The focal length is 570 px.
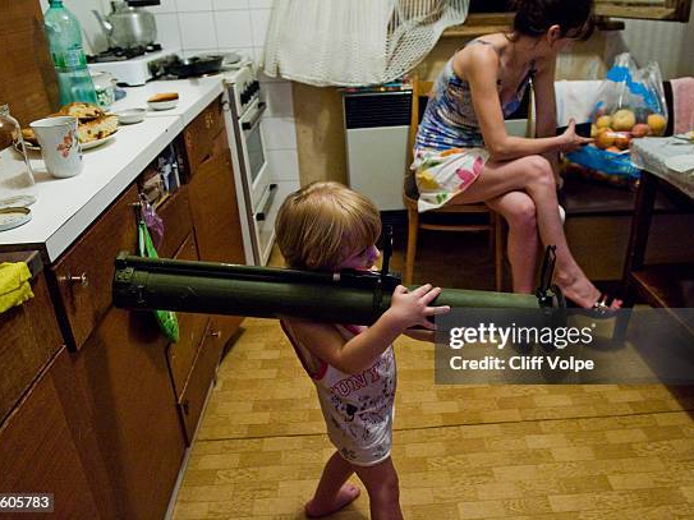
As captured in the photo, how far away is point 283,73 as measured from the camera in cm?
249

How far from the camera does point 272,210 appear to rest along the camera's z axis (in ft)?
8.99

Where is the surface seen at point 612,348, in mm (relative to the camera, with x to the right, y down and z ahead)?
(931, 309, 1980)

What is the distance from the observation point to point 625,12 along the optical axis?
212 centimetres

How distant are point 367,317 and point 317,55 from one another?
71.8 inches

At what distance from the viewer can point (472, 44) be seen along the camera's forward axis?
1840 mm

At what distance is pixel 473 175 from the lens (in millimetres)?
1886

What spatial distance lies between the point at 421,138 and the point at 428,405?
0.93 m

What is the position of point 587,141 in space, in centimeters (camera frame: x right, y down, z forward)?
(82, -41, 193)

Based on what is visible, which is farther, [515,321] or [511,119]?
[511,119]

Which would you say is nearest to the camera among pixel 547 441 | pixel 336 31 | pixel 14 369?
pixel 14 369

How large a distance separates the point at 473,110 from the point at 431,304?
4.00 ft

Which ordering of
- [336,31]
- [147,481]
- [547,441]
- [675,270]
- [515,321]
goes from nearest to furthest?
[515,321], [147,481], [547,441], [675,270], [336,31]

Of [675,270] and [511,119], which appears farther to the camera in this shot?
[511,119]

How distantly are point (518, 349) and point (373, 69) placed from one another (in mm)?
1282

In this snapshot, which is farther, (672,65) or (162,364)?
(672,65)

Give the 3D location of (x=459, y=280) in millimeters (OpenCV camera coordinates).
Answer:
(490, 89, 2482)

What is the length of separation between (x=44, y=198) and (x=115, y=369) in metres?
0.34

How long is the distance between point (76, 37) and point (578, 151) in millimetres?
1721

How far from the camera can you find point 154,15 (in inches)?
98.1

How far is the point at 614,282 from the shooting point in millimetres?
2267

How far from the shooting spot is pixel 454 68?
6.21 feet

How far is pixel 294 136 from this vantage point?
277 cm
